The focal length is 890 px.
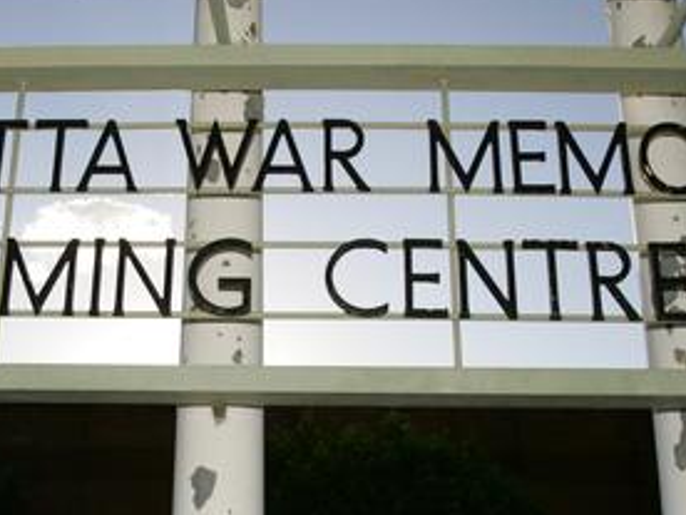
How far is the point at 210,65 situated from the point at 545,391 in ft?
5.86

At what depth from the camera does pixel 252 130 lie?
3.59 meters

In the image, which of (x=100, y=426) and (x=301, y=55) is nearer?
(x=301, y=55)

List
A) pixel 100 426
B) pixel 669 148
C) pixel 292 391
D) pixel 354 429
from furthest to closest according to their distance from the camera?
1. pixel 100 426
2. pixel 354 429
3. pixel 669 148
4. pixel 292 391

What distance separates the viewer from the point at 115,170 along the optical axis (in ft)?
11.5

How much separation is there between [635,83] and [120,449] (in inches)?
373

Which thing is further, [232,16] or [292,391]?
[232,16]

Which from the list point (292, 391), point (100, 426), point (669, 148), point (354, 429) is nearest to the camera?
point (292, 391)

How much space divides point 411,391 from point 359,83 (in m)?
1.36

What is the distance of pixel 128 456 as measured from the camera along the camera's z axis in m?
11.6

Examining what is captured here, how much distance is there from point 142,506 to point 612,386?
9.48m

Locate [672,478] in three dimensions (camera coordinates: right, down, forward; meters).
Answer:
(1.23, 0.83, 3.43)

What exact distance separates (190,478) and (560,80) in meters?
2.18

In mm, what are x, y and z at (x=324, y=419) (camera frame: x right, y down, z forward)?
(-252, 2072, 11337)

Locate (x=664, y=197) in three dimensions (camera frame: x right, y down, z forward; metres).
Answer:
(1.25, -0.23, 3.61)

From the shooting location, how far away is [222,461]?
3.24m

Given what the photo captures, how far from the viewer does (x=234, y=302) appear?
3.31m

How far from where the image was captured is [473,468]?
8024 mm

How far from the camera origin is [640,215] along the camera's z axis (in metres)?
3.71

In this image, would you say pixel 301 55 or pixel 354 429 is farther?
pixel 354 429

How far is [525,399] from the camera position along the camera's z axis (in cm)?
318

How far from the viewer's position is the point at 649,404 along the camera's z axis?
327 centimetres

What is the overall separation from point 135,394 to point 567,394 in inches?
59.4
